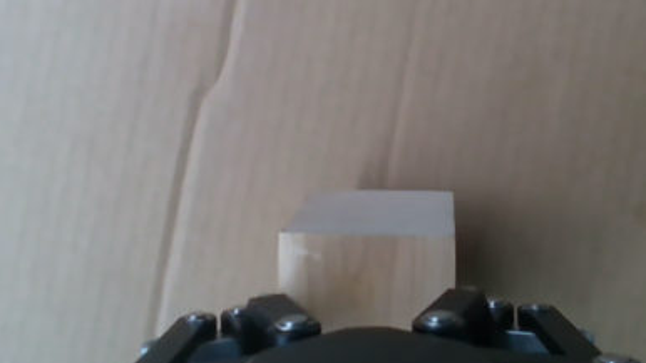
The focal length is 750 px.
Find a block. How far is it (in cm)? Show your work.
Location: (367, 255)
Edge pixels: (278, 260), (454, 260)
Size in pixels = 454 - 278 = 176 px
Actual size ≈ 4.4 cm
Depth = focal length × actual size / size in pixels = 750 × 4.4 / 176 = 18.8 cm
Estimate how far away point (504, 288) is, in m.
0.322
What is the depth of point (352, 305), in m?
0.190
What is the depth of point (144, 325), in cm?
33.0
